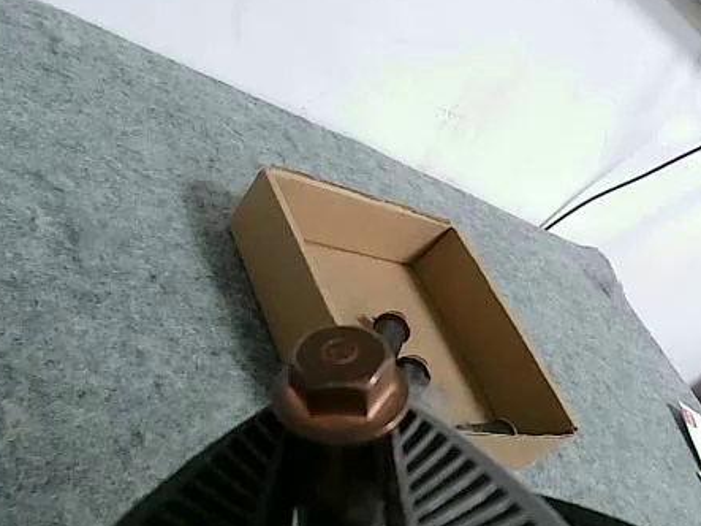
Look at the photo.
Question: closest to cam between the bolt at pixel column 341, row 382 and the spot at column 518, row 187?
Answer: The bolt at pixel column 341, row 382

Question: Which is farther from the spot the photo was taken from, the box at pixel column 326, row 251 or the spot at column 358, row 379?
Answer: The box at pixel column 326, row 251

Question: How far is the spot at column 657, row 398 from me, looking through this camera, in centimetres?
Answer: 58.6 centimetres

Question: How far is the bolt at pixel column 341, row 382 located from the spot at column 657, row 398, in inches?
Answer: 21.8 inches

